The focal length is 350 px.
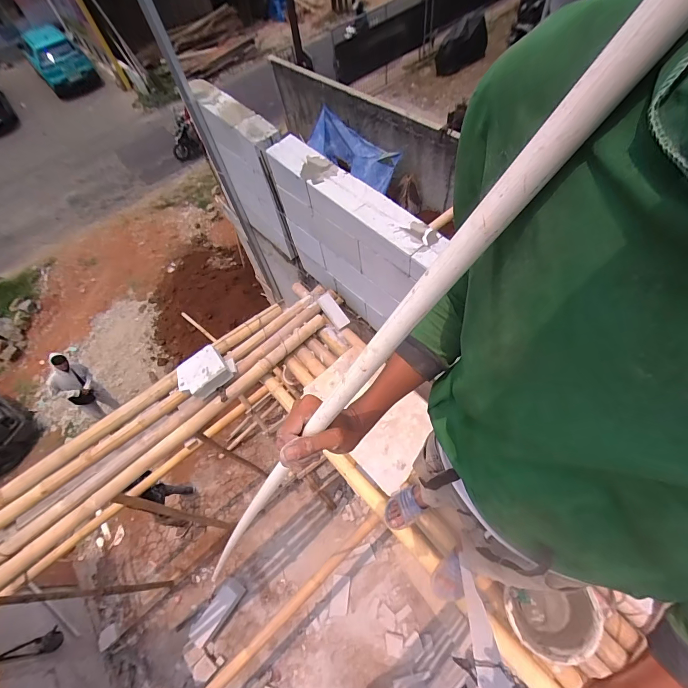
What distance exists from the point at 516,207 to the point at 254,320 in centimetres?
177.0

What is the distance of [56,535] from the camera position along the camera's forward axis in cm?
139.4

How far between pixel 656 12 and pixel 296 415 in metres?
0.40

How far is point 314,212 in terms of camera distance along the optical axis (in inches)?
62.05

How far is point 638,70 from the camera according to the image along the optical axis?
0.509 ft

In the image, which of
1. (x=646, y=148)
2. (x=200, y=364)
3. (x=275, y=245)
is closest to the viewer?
(x=646, y=148)

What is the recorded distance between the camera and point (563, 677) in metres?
1.06

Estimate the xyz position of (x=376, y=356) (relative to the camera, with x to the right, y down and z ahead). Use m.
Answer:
(0.028, 0.010, 0.306)

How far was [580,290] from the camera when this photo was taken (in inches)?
8.03

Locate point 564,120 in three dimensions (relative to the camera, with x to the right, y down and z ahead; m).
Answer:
(0.108, -0.109, 0.172)

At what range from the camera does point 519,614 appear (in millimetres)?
1075

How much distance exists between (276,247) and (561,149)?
2.33 metres

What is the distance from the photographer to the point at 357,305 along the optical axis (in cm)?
188.4

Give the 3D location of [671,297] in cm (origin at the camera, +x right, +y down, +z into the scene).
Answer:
(16.1, -2.3, 17.3)

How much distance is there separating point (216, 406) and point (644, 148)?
1.67m

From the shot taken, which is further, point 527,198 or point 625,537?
point 625,537

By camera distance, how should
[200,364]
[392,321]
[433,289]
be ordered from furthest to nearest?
1. [200,364]
2. [392,321]
3. [433,289]

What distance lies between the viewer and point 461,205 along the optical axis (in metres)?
0.27

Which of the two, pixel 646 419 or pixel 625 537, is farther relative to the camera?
pixel 625 537

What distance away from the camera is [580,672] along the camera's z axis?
1065 millimetres

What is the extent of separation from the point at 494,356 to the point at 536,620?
1308mm

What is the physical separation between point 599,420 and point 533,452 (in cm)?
7.6

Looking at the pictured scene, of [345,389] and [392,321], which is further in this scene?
[345,389]
